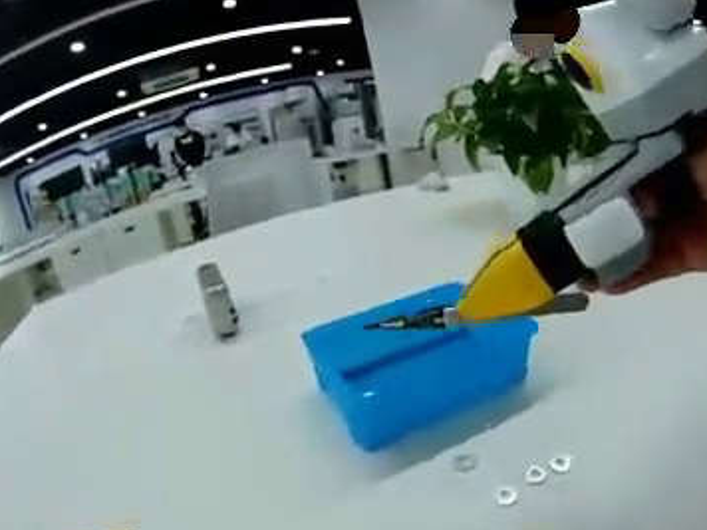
measured depth of the point at (60, 437)	34.7 centimetres.
depth diff the point at (404, 173) - the blue container near (429, 399)	327.0 centimetres.
the point at (539, 384) depth	32.2 centimetres.
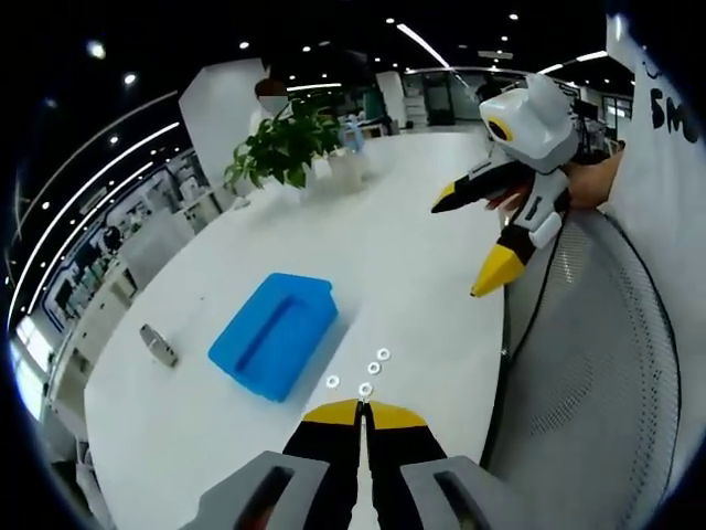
measured depth of the point at (281, 115)	53.8 centimetres.
the washers near (374, 368) depth	26.0 centimetres.
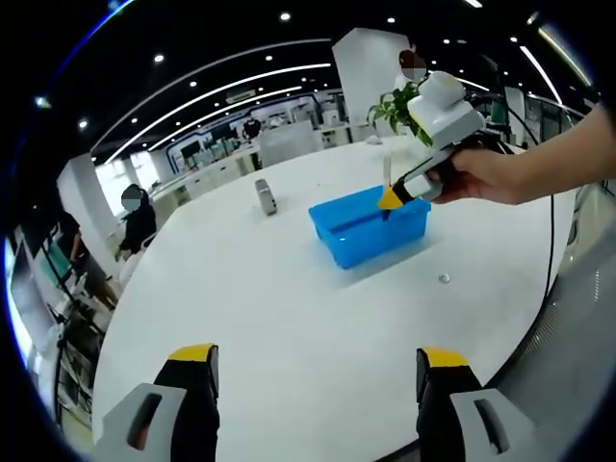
measured depth of the worktop near (290, 319)	24.0 centimetres.
the point at (402, 184) depth	22.3 centimetres.
